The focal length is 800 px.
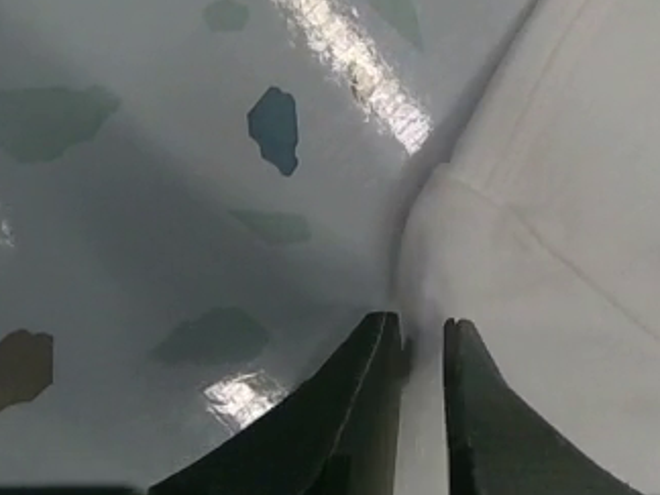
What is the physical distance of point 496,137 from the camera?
6.18 inches

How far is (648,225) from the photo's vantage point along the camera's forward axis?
17.3 centimetres

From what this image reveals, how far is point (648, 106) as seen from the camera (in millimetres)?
164

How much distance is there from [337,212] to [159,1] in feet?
0.160

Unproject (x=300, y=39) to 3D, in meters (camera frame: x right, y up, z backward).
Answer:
(-0.005, 0.037, -0.142)

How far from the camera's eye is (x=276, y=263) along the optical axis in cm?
15.3

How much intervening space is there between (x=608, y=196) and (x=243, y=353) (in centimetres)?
8.4

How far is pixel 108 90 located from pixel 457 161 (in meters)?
0.065

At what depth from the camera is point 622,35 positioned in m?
0.157

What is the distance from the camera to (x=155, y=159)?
0.142 meters

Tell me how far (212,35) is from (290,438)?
2.97 inches

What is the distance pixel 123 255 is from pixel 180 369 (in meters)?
0.024

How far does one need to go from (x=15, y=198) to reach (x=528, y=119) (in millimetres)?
95

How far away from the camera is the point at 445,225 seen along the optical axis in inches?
6.29

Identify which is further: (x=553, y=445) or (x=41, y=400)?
(x=41, y=400)

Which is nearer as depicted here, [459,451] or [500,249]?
[459,451]

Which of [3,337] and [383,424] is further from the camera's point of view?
[3,337]

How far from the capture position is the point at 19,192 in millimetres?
139

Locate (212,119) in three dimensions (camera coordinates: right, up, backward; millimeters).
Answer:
(-20, 23, -143)

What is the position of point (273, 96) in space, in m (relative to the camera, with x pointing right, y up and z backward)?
(-0.010, 0.027, -0.144)

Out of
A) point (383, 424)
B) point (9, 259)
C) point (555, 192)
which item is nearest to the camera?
point (383, 424)

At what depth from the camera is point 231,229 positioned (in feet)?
0.490

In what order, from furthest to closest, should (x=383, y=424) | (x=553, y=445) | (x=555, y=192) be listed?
(x=555, y=192) → (x=383, y=424) → (x=553, y=445)
